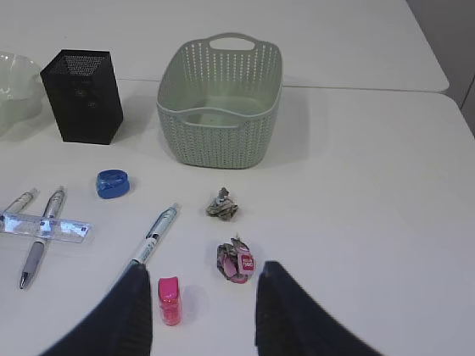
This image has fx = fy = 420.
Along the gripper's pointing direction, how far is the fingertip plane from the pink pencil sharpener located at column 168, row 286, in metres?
Roughly 0.21 m.
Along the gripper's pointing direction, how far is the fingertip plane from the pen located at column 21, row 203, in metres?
Roughly 0.36 m.
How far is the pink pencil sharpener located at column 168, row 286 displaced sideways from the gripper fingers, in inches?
Best guess: 1 in left.
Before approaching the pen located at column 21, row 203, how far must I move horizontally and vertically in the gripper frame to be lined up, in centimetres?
It's 21 cm left and 16 cm down in the gripper's frame.
